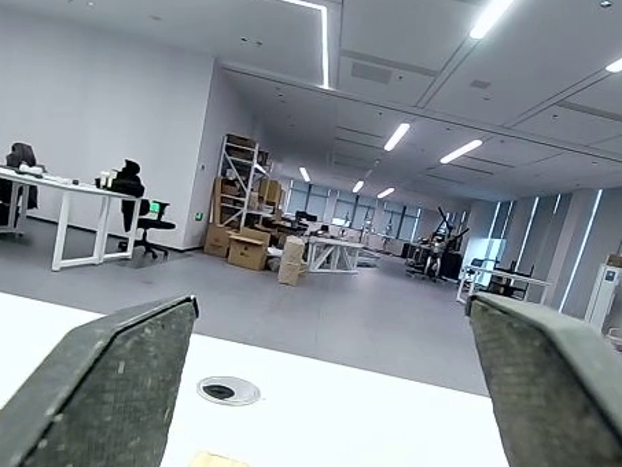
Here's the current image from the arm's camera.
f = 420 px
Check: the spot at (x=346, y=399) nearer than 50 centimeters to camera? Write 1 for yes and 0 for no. 1
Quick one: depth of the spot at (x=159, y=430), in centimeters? The depth of the spot at (x=159, y=430) is 8.2 centimeters.
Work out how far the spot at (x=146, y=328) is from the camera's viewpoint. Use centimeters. Looking through the camera, the spot at (x=146, y=328) is about 7.8 centimeters away.
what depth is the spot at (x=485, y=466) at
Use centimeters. Looking through the camera, the spot at (x=485, y=466) is about 33.0 centimeters away.
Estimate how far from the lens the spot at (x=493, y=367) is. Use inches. From the viewpoint of this photo, the spot at (x=493, y=367) is 3.3 inches away.
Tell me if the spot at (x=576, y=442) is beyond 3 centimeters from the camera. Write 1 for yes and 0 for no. 1
